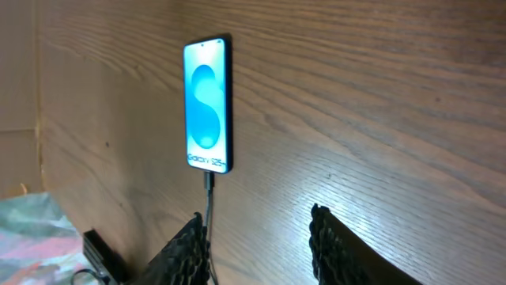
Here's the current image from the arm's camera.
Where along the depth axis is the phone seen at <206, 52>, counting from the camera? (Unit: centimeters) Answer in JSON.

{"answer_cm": 30.0}

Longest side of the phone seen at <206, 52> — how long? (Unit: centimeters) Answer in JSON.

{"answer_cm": 15.7}

